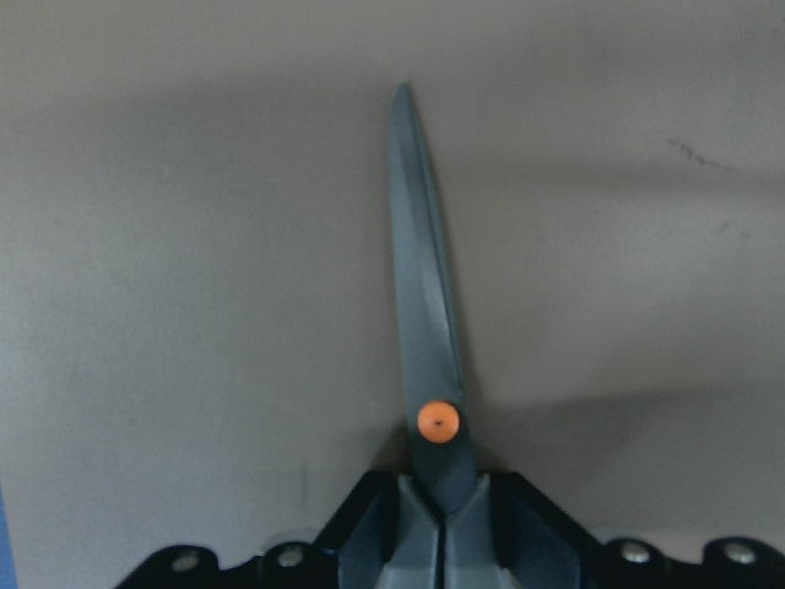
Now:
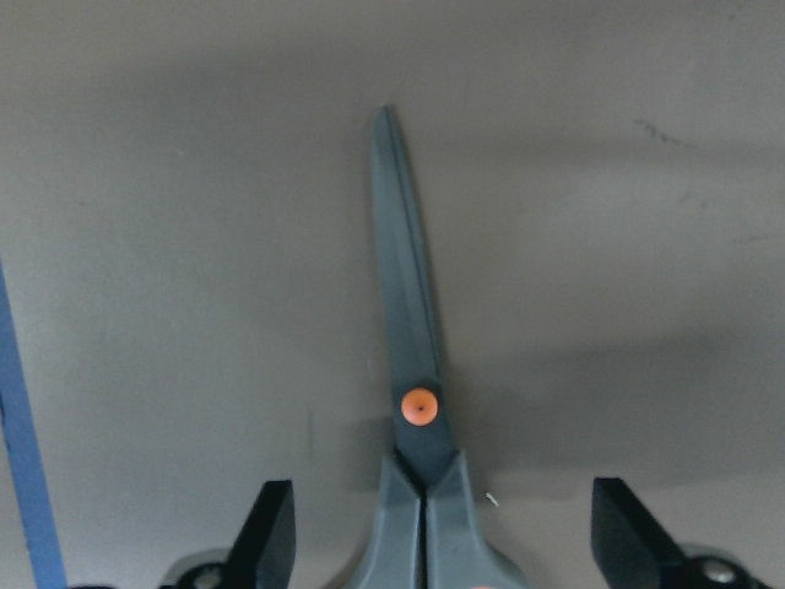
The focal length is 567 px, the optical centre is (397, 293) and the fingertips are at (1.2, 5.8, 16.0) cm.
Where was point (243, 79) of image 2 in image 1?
[239, 88]
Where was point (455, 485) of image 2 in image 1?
[476, 516]
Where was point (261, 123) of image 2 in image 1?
[258, 135]
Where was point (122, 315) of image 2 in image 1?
[97, 347]
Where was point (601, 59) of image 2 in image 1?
[631, 73]
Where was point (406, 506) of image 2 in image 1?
[423, 537]
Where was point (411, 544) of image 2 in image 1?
[429, 581]
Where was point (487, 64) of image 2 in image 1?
[507, 74]
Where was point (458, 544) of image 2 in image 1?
[479, 583]
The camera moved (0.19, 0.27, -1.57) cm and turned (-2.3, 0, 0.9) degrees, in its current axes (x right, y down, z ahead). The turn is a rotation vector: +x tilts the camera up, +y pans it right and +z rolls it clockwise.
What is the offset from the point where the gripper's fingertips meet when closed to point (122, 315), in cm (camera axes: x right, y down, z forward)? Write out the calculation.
Same point in image 1: (97, 347)
Lens distortion: small
Without the rotation = (97, 347) rotated by (2.3, 0, -0.9) degrees = (99, 329)
Parallax in x = 99 - 122 = -23 px
Pixels from centre = 99 - 397 = -298 px
Depth = (focal length * move right - pixels from centre * move ahead) / parallax = (567 * 0.19 - (-298) * (-1.57)) / (-23) = (107.73 - 467.86) / (-23) = -360.13 / (-23) = 15.7 cm
Right of the camera = (x - centre x) * depth / focal length = (122 - 397) * 15.7 / 567 = -7.6 cm
Down from the camera = (y - centre y) * depth / focal length = (315 - 293) * 15.7 / 567 = 0.6 cm
Offset = (right, down, depth) - fingertips = (-7.6, 0.6, 15.7) - (1.2, 5.8, 16.0) = (-8.8, -5.2, -0.3) cm
Between the fingers? no
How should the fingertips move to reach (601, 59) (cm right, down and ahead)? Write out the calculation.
Same point in image 1: (631, 73)
Lens distortion: small
Without the rotation = (631, 73) rotated by (2.3, 0, -0.9) degrees = (631, 43)
Parallax in x = 631 - 601 = 30 px
Pixels from centre = 631 - 397 = 234 px
Depth = (focal length * move right - pixels from centre * move ahead) / parallax = (567 * 0.19 - 234 * (-1.57)) / 30 = (107.73 - (-367.38)) / 30 = 475.11 / 30 = 15.8 cm
Right of the camera = (x - centre x) * depth / focal length = (601 - 397) * 15.8 / 567 = 5.7 cm
Down from the camera = (y - centre y) * depth / focal length = (59 - 293) * 15.8 / 567 = -6.5 cm
Offset = (right, down, depth) - fingertips = (5.7, -6.5, 15.8) - (1.2, 5.8, 16.0) = (4.5, -12.3, -0.2) cm
Between the fingers? no
